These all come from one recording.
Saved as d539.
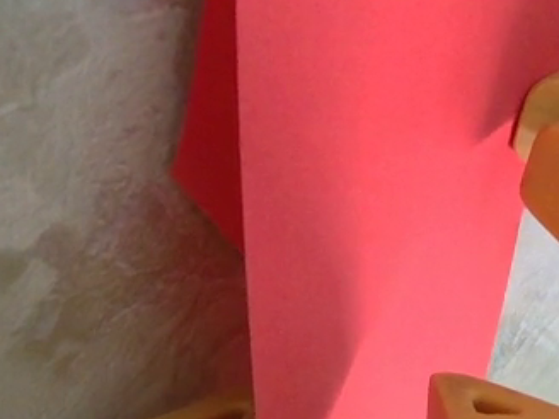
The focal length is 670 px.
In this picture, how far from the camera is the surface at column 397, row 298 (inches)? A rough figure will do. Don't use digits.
Four inches.

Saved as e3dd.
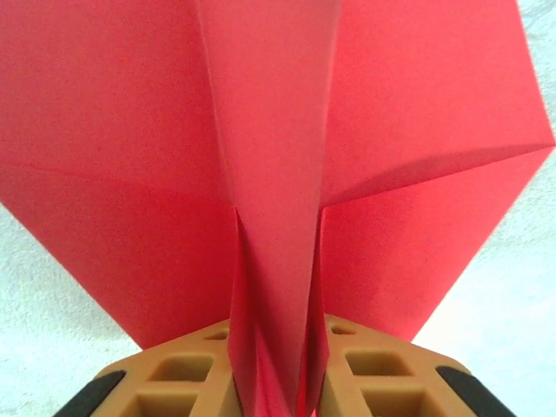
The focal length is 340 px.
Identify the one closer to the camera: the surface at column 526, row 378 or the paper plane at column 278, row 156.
The paper plane at column 278, row 156.

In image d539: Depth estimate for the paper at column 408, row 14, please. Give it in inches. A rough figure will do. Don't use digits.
Three inches.

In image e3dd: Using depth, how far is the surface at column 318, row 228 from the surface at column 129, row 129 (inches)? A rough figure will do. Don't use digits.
Two inches.

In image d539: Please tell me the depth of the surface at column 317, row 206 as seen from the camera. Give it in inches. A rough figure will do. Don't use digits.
Three inches.

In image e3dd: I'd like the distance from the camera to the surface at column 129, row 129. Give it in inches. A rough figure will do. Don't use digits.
Three inches.

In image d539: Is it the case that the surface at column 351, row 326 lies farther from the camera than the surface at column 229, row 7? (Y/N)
Y.

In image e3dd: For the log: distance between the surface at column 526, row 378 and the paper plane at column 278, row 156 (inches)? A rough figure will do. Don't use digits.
Four inches.

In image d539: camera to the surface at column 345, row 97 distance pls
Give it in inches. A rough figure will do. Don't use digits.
Three inches.

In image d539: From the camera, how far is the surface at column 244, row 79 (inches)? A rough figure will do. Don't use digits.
Three inches.

